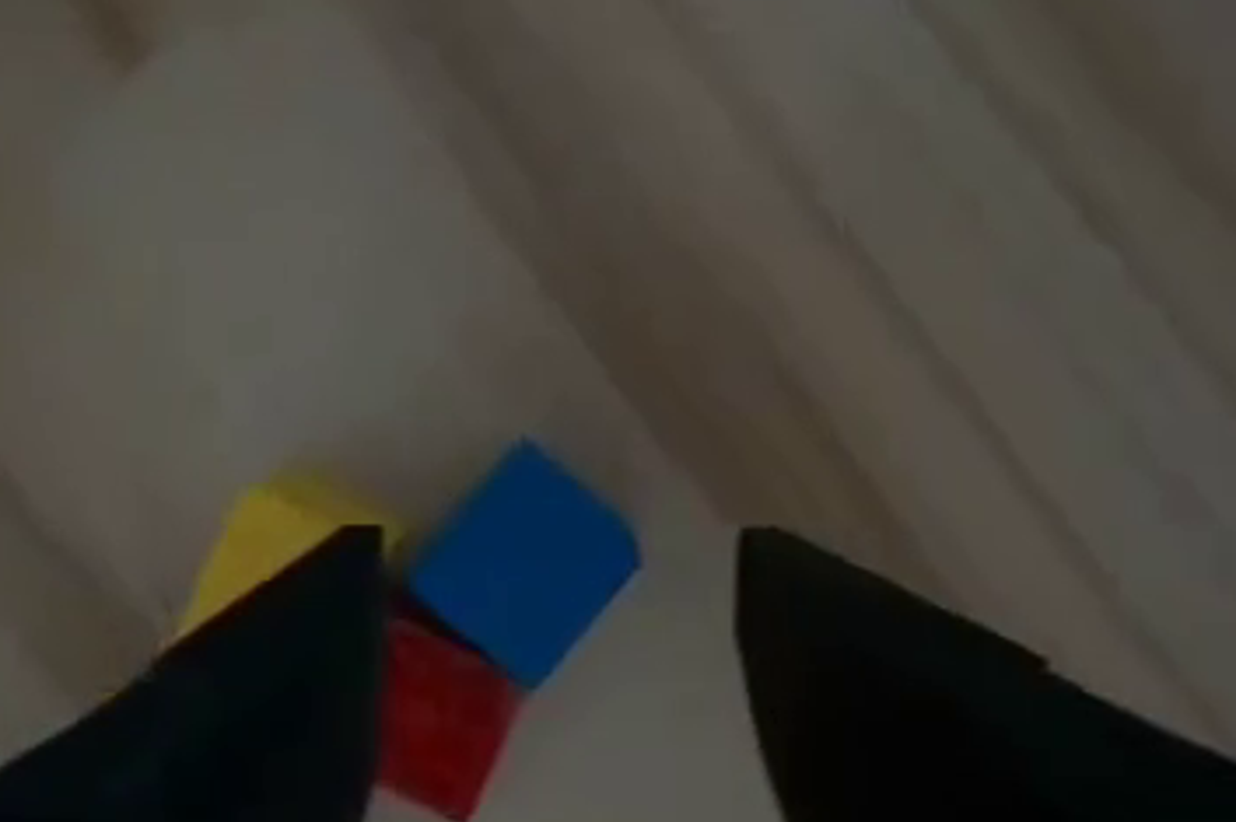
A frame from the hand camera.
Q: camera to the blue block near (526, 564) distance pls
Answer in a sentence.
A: The blue block near (526, 564) is at a depth of 7.7 inches.
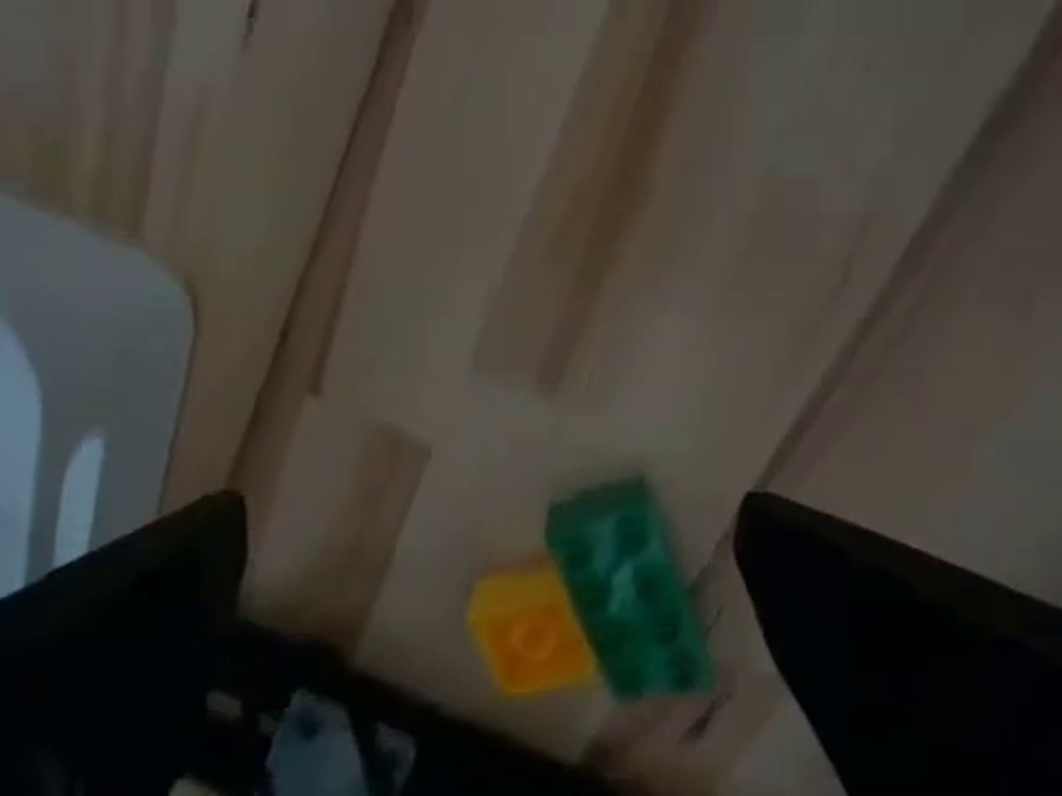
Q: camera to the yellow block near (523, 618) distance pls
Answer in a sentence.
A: The yellow block near (523, 618) is at a depth of 8.7 inches.
